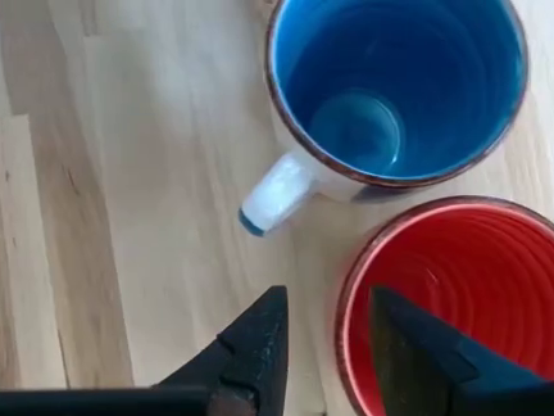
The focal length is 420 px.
Which way do you tap the blue mug at (376, 59), left or right in this view, to close the gap between it and the white handle?
Answer:
Left
If I put my fingers on the left side of the red mug at (512, 281), from the camera's view, are they between the red mug at (512, 281) and the blue mug at (376, 59)?
Answer:
Yes
After mirroring the image horizontally, which of the two has the smaller x coordinate, the red mug at (512, 281) or the white handle?
Answer:
The red mug
If you crop this photo from the bottom edge upward, is the red mug at (512, 281) the last of the two to be cut away, compared with the white handle?
Answer:
No
If someone viewed this photo upside down, would the red mug at (512, 281) look lower than the white handle to them?
Answer:
No
